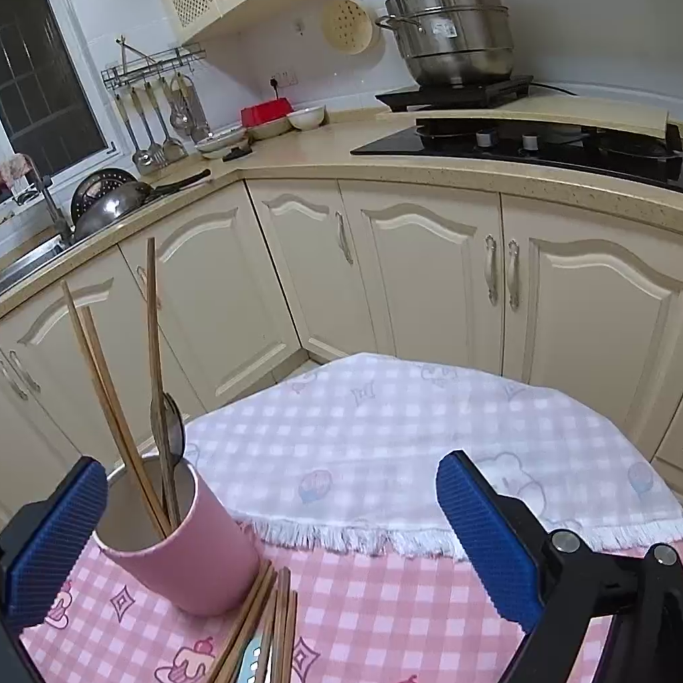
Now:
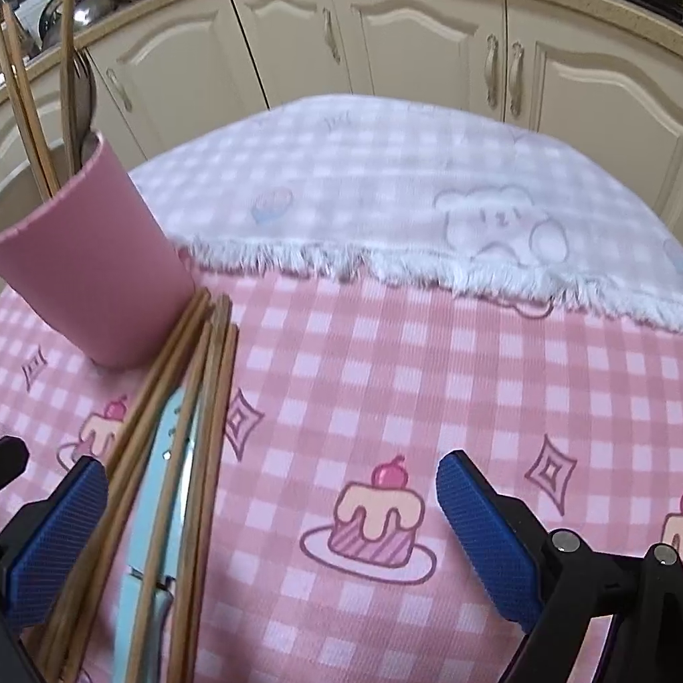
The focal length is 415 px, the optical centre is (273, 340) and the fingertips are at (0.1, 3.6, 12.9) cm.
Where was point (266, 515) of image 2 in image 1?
out of view
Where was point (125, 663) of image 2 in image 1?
out of view
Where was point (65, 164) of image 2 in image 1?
[161, 477]
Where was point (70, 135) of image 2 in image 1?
[165, 458]
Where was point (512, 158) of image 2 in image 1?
[507, 420]
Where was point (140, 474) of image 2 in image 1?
out of view
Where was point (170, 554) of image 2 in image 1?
out of view
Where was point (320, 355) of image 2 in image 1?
[358, 613]
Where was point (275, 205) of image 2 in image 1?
[318, 487]
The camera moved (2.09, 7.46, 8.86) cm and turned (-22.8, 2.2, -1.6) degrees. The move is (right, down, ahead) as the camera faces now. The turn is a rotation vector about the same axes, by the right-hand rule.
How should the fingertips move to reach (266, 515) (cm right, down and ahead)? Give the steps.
Same point in image 1: out of view, so can't triangulate
Depth by eye ≈ 16.6 cm
Right of the camera ≈ -0.3 cm
Down from the camera ≈ 7.5 cm
Offset = (right, down, depth) - fingertips = (-0.3, 7.5, 16.6) - (0.1, 3.6, 12.9) = (-0.4, 3.9, 3.7) cm
Between the fingers? no
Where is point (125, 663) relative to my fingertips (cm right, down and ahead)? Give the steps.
Same point in image 1: out of view, so can't triangulate
Depth by eye ≈ 13.4 cm
Right of the camera ≈ -6.7 cm
Down from the camera ≈ 14.5 cm
Offset = (right, down, depth) - fingertips = (-6.7, 14.5, 13.4) - (0.1, 3.6, 12.9) = (-6.8, 10.9, 0.5) cm
Between the fingers? no
